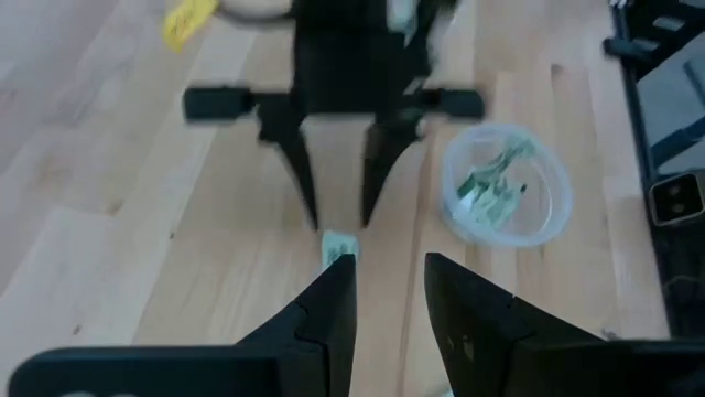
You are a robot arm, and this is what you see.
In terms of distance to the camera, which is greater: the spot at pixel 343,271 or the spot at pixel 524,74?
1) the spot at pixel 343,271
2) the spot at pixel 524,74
2) the spot at pixel 524,74
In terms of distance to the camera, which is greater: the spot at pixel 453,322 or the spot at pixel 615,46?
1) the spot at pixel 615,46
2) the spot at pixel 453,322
1) the spot at pixel 615,46
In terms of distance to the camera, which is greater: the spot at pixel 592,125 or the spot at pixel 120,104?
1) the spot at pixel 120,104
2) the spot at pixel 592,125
2) the spot at pixel 592,125
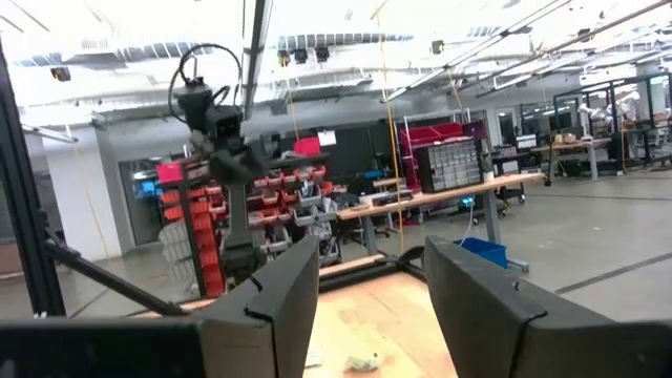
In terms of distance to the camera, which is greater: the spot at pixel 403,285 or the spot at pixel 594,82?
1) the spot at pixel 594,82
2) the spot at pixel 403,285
1) the spot at pixel 594,82
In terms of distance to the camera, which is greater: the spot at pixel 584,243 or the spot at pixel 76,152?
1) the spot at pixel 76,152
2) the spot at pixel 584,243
1) the spot at pixel 76,152
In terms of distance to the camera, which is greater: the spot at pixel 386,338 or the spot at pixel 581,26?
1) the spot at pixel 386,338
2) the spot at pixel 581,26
2) the spot at pixel 581,26
